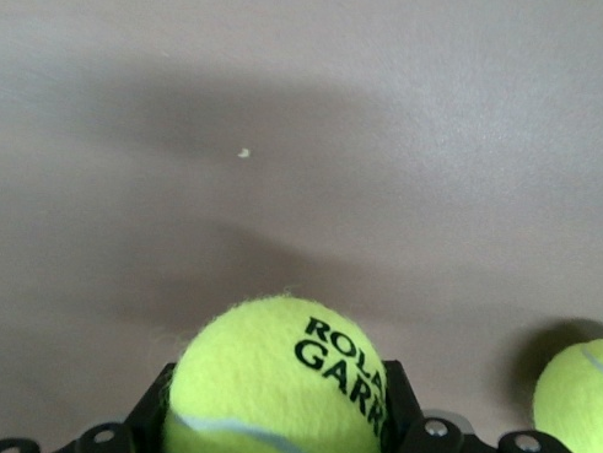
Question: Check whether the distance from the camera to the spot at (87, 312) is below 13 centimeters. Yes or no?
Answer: no

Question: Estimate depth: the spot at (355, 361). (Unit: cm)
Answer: 12.3 centimeters

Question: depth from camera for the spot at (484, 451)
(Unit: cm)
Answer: 11.1 centimeters

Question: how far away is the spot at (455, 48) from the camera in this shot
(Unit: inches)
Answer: 8.2 inches

